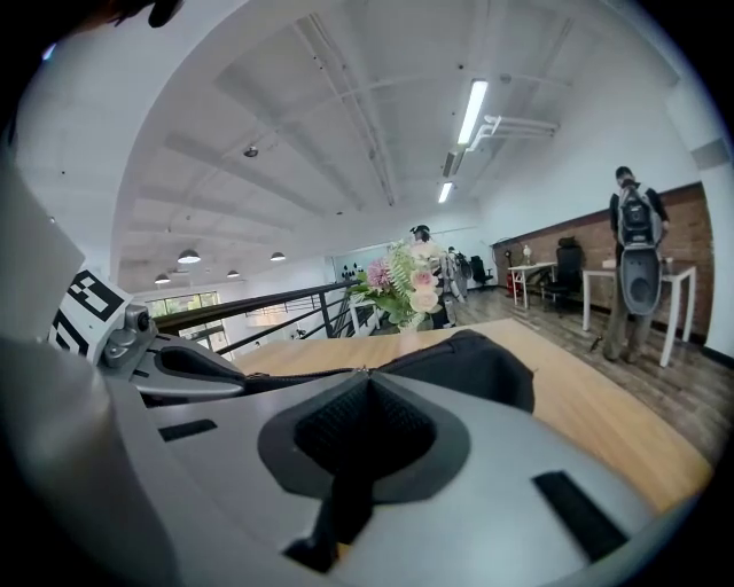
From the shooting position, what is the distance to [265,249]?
598.2cm

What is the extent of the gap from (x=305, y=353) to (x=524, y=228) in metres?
4.437

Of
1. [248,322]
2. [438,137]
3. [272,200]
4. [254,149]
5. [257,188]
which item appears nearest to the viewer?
[254,149]

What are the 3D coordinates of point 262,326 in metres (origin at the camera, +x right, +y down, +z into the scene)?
(-4.020, 1.358, 5.861)

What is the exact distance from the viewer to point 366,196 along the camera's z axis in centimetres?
505.4

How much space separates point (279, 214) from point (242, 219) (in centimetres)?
114.7

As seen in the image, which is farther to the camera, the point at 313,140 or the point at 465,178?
the point at 465,178

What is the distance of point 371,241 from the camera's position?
5883mm

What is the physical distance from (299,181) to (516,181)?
4.929 m

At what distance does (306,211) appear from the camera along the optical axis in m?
5.074

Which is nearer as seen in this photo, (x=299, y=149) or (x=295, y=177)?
(x=299, y=149)

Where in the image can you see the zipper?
(291, 374)

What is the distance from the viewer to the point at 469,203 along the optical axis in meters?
4.761

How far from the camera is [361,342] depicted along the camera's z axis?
694mm

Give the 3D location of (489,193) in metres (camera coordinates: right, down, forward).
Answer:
(3.272, -2.643, 3.785)

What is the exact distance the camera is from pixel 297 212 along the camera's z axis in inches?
199.69

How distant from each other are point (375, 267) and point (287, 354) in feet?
1.947

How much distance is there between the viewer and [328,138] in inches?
98.74
